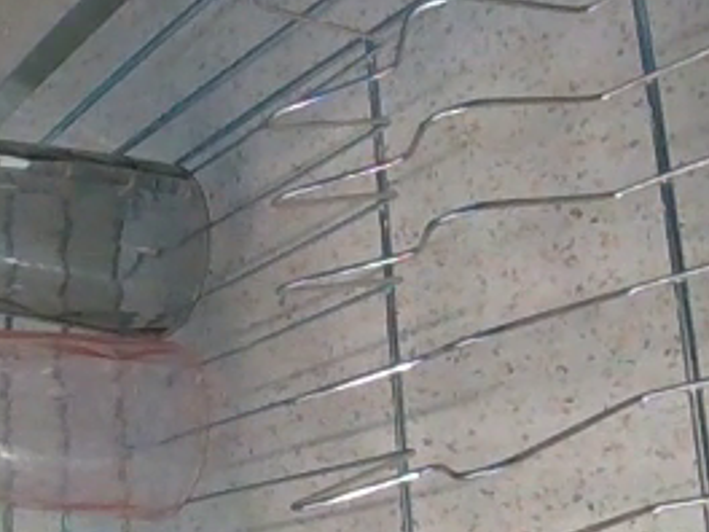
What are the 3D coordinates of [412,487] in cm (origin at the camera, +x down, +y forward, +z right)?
(8.3, 38.9, 2.2)

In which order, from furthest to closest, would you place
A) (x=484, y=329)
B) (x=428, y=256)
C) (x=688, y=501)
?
(x=428, y=256) > (x=484, y=329) > (x=688, y=501)

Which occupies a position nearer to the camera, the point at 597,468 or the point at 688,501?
the point at 688,501

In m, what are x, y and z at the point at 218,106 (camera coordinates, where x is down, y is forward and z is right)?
(-0.078, 0.533, -0.068)

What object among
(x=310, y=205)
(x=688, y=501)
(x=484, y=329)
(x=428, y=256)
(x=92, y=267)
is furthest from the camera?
(x=310, y=205)

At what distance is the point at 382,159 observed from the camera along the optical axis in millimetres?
434

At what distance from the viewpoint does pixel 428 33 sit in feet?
1.405

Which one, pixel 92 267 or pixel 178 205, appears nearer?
pixel 92 267

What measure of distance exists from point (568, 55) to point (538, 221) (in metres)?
0.057

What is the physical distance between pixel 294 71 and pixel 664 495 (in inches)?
10.40

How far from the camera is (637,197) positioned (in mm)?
343

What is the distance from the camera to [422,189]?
41.4 cm

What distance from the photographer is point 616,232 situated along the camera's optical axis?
346 millimetres

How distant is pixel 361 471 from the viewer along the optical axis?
411 mm

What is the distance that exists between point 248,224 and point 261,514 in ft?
0.444

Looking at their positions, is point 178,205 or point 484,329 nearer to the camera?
point 484,329

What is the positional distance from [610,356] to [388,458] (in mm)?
102

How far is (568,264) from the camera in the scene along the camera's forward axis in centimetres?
35.8

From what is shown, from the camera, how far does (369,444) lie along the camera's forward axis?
16.17 inches

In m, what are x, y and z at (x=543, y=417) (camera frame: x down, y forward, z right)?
(0.051, 0.352, 0.063)

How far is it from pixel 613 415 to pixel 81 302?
0.233 m

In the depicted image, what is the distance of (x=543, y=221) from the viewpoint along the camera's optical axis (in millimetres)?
368

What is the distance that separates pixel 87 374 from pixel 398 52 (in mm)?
181
